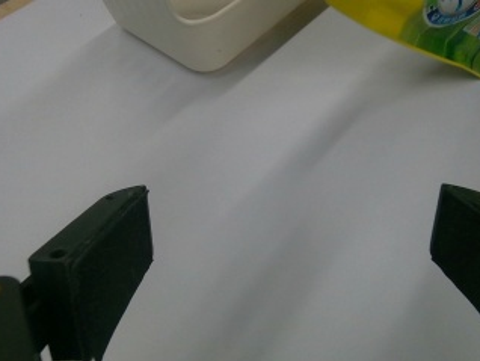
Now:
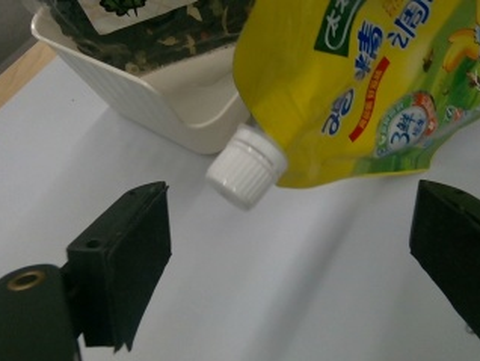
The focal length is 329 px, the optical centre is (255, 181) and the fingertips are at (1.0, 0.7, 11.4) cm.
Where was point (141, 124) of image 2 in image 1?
[142, 40]
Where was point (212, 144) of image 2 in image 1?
[210, 54]
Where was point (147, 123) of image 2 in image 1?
[145, 34]
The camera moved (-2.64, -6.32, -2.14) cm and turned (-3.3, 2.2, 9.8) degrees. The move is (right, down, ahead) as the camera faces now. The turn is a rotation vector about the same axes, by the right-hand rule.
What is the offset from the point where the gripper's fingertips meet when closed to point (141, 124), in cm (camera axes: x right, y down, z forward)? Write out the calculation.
In image 1: (142, 40)
Lens distortion: small
Corrected for the turn = (142, 40) rotated by (3.3, -2.2, -9.8) degrees = (100, 38)
Shift in y = 38 - 124 = -86 px
Pixels from centre = 38 - 181 = -143 px
Depth = (focal length × move down - pixels from centre × move ahead) / shift = (329 × (-6.32) - (-143) × (-2.14)) / (-86) = (-2079.28 - 306.02) / (-86) = -2385.3 / (-86) = 27.7 cm
Right of the camera = (x - centre x) × depth / focal length = (141 - 255) × 27.7 / 329 = -9.6 cm
Down from the camera = (y - centre y) × depth / focal length = (124 - 181) × 27.7 / 329 = -4.8 cm
Offset = (right, down, depth) - fingertips = (-9.6, -4.8, 27.7) - (1.0, 0.7, 11.4) = (-10.6, -5.5, 16.3) cm
Is that point where the fingertips would close? no
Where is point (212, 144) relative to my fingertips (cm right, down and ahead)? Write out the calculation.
In image 1: (210, 54)
Lens distortion: small
Corrected for the turn = (210, 54) rotated by (3.3, -2.2, -9.8) degrees = (173, 42)
Shift in y = 42 - 144 = -102 px
Pixels from centre = 42 - 181 = -139 px
Depth = (focal length × move down - pixels from centre × move ahead) / shift = (329 × (-6.32) - (-139) × (-2.14)) / (-102) = (-2079.28 - 297.46) / (-102) = -2376.74 / (-102) = 23.3 cm
Right of the camera = (x - centre x) × depth / focal length = (212 - 255) × 23.3 / 329 = -3.0 cm
Down from the camera = (y - centre y) × depth / focal length = (144 - 181) × 23.3 / 329 = -2.6 cm
Offset = (right, down, depth) - fingertips = (-3.0, -2.6, 23.3) - (1.0, 0.7, 11.4) = (-4.0, -3.3, 11.9) cm
Is that point where the fingertips would close? no
